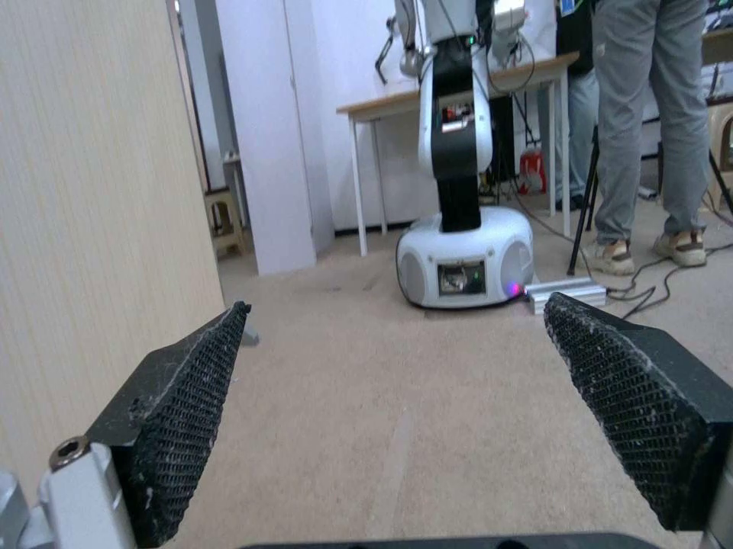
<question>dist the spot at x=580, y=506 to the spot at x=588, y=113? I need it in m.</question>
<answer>Roughly 2.06 m.</answer>
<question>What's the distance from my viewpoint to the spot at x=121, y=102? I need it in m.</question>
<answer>The depth is 1.08 m.</answer>
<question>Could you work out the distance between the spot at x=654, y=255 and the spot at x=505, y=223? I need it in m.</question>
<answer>That's roughly 0.70 m.</answer>
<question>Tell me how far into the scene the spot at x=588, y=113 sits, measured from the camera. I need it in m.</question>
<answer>The camera is 2.17 m from the spot at x=588, y=113.</answer>
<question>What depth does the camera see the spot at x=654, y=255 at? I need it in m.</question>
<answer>It's about 1.54 m away.</answer>
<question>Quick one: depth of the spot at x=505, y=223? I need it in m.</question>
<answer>It's roughly 1.40 m from the lens.</answer>
